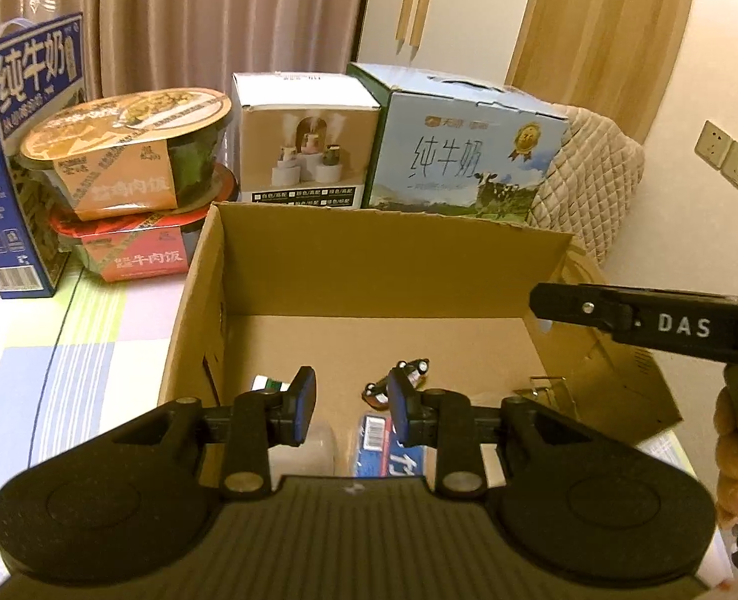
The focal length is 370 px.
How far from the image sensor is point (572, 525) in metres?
0.046

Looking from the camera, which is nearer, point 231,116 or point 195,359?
point 195,359

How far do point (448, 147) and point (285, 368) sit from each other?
27.9 cm

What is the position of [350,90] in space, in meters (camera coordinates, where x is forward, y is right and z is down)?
(0.330, -0.017, -0.208)

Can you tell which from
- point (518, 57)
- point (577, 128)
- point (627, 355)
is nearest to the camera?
point (627, 355)

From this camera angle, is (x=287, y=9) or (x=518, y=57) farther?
(x=287, y=9)

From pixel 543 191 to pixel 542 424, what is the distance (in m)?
0.630

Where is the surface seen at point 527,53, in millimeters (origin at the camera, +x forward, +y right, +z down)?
(458, 257, -387)

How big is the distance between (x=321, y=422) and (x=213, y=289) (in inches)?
5.29

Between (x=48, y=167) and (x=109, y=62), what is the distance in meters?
0.998

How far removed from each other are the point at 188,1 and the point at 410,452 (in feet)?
4.408

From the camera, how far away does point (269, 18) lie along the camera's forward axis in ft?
2.935

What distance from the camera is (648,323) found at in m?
0.108

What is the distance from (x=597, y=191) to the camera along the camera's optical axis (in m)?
0.653

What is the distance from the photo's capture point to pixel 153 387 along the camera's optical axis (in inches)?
10.87

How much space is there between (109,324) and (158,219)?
0.119 m

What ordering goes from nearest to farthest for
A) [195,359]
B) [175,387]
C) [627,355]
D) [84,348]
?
1. [175,387]
2. [195,359]
3. [627,355]
4. [84,348]

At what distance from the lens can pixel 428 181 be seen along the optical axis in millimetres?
397

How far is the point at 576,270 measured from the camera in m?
0.317

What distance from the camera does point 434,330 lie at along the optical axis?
381 millimetres

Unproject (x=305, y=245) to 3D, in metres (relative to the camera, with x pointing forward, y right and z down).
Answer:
(0.292, -0.051, -0.043)

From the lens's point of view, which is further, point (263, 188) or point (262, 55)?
point (262, 55)

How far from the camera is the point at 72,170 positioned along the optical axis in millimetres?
210
